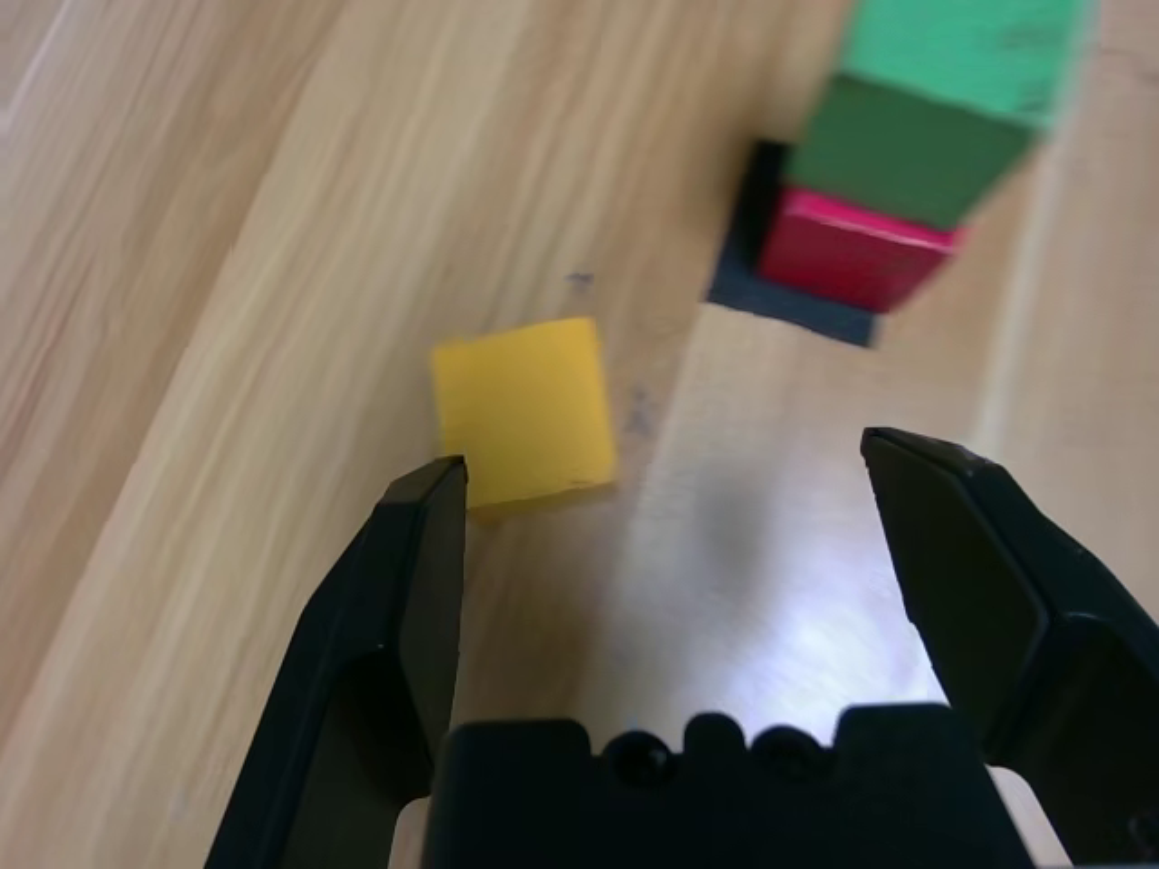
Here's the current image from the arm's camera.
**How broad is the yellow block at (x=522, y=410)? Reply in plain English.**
Roughly 0.038 m.

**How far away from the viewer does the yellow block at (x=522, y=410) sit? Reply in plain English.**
It's 0.159 m away.

